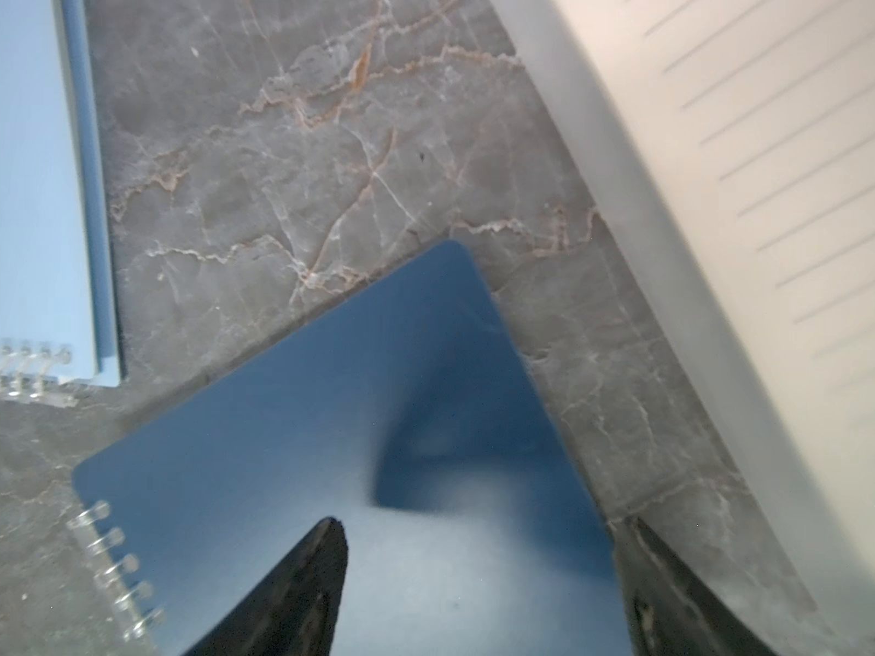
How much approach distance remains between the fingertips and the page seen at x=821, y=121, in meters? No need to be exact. 0.02
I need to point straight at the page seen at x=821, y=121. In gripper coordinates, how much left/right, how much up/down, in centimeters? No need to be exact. right: 7 / up: 9
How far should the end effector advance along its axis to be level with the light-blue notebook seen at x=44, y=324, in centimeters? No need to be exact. 5
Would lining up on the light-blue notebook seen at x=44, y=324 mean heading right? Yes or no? no
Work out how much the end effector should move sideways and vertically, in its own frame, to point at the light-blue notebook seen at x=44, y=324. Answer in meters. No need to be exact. left: 0.15 / up: 0.03
